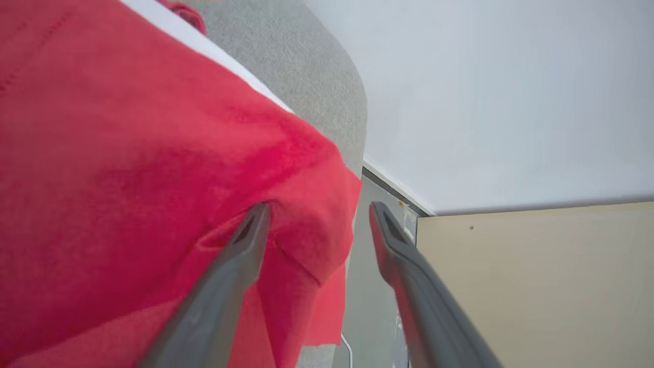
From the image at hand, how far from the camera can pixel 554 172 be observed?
57.5 cm

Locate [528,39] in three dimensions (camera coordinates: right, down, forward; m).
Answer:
(0.288, -0.235, 0.340)

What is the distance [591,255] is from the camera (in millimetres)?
590

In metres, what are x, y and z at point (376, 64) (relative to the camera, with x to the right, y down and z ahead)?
(0.084, -0.240, 0.425)

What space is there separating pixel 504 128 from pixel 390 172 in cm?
29.6

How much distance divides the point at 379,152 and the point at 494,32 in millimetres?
339

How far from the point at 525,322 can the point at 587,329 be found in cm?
12.7

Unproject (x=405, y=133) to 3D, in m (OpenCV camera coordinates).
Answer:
(0.178, -0.160, 0.567)

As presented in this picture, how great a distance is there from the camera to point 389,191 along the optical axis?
828mm

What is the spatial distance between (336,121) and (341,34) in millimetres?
219

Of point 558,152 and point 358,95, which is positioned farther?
point 558,152

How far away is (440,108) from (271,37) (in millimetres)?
393

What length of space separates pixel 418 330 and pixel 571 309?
812 millimetres

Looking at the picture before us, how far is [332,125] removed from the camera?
25.3 centimetres

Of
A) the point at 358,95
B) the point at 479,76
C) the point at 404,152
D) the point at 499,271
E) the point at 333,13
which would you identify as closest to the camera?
the point at 358,95

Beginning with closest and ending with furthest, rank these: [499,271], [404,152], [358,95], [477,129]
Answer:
[358,95], [477,129], [404,152], [499,271]

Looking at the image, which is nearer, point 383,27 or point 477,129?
point 383,27

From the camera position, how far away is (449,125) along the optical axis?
521 mm

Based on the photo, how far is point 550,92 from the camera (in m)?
0.403

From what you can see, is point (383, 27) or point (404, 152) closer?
point (383, 27)

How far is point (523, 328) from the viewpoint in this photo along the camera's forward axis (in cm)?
63.4

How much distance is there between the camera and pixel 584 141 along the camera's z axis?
1.563 feet

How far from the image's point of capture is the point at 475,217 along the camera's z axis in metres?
0.828
